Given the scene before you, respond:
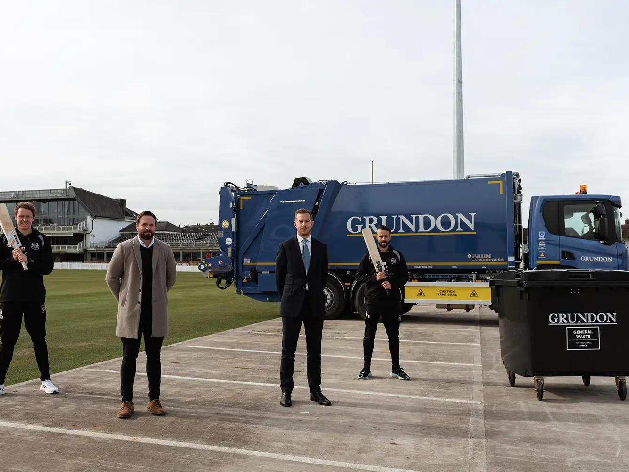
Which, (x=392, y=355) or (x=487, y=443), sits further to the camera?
(x=392, y=355)

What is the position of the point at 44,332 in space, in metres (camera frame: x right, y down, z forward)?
(-2.78, 0.99, 5.69)

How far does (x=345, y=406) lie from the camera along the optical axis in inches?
210

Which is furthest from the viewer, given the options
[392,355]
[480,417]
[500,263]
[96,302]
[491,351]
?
[96,302]

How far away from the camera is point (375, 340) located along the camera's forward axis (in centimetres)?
989

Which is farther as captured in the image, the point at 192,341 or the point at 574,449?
the point at 192,341

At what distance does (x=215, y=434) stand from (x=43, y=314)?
8.09ft

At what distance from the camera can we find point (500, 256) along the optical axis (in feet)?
39.9

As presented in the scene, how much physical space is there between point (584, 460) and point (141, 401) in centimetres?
386

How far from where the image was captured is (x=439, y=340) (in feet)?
32.7

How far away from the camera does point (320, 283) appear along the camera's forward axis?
5591 millimetres

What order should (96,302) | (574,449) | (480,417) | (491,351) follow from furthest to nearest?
(96,302) → (491,351) → (480,417) → (574,449)

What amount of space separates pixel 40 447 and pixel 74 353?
4.50m

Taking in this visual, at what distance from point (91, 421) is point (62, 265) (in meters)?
77.6

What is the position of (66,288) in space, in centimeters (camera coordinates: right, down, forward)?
(-1209, 254, 2697)

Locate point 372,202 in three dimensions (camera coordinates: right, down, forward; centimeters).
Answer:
(134, -78, 1301)

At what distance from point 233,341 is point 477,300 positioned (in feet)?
18.6

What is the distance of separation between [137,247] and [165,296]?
54cm

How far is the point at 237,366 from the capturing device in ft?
23.7

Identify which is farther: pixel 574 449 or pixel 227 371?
pixel 227 371

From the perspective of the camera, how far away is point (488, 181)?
40.3ft

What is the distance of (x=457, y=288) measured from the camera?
40.7 ft

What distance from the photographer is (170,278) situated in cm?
530
